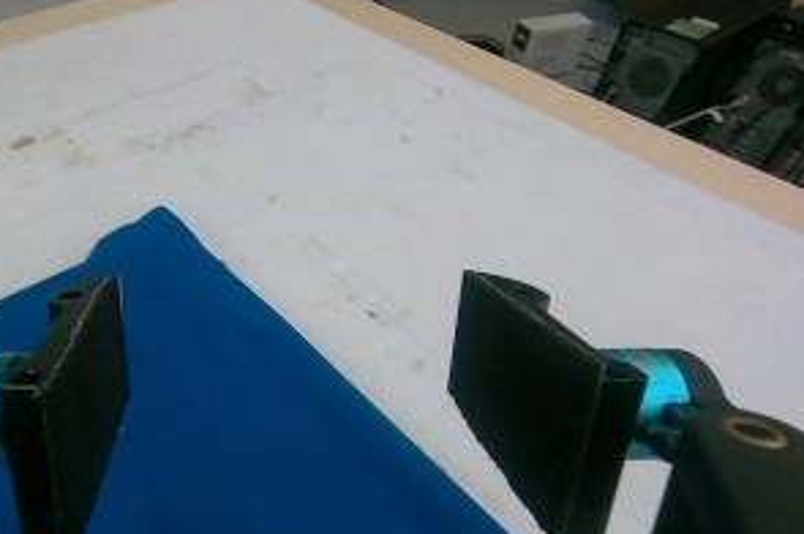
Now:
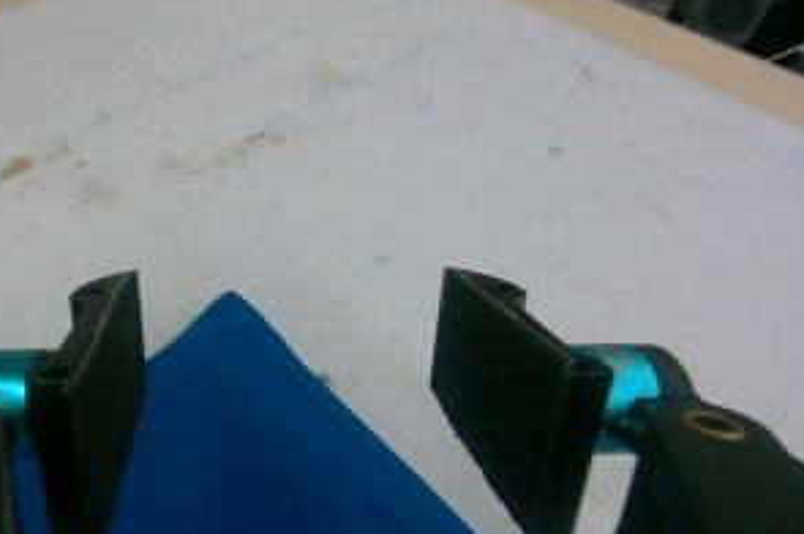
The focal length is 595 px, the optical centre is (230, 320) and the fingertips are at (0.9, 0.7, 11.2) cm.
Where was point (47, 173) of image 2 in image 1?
[45, 146]
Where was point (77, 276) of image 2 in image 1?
[64, 206]
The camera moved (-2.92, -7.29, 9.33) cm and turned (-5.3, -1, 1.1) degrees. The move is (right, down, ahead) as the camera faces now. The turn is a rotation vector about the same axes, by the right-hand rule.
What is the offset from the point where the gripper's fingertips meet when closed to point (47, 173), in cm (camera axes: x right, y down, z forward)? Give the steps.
Match in image 1: (45, 146)
Lens distortion: small
Corrected for the turn = (45, 146) rotated by (5.3, 1, -1.1) degrees = (47, 89)
Parallax in y = 89 - 173 = -84 px
Pixels from centre = 89 - 320 = -231 px
Depth = (focal length * move down - pixels from centre * move ahead) / parallax = (595 * (-7.29) - (-231) * 9.33) / (-84) = (-4337.55 - (-2155.23)) / (-84) = -2182.32 / (-84) = 26.0 cm
Right of the camera = (x - centre x) * depth / focal length = (47 - 230) * 26.0 / 595 = -8.0 cm
Down from the camera = (y - centre y) * depth / focal length = (173 - 320) * 26.0 / 595 = -6.4 cm
From the fingertips = (right, down, depth) - fingertips = (-8.0, -6.4, 26.0) - (0.9, 0.7, 11.2) = (-8.9, -7.1, 14.8) cm
Between the fingers? no
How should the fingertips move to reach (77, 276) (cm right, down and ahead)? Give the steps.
Match in image 1: (64, 206)
Lens distortion: small
Corrected for the turn = (64, 206) rotated by (5.3, 1, -1.1) degrees = (69, 152)
Parallax in y = 152 - 276 = -124 px
Pixels from centre = 152 - 320 = -168 px
Depth = (focal length * move down - pixels from centre * move ahead) / parallax = (595 * (-7.29) - (-168) * 9.33) / (-124) = (-4337.55 - (-1567.44)) / (-124) = -2770.11 / (-124) = 22.3 cm
Right of the camera = (x - centre x) * depth / focal length = (77 - 230) * 22.3 / 595 = -5.7 cm
Down from the camera = (y - centre y) * depth / focal length = (276 - 320) * 22.3 / 595 = -1.6 cm
From the fingertips = (right, down, depth) - fingertips = (-5.7, -1.6, 22.3) - (0.9, 0.7, 11.2) = (-6.6, -2.3, 11.1) cm
Between the fingers? no
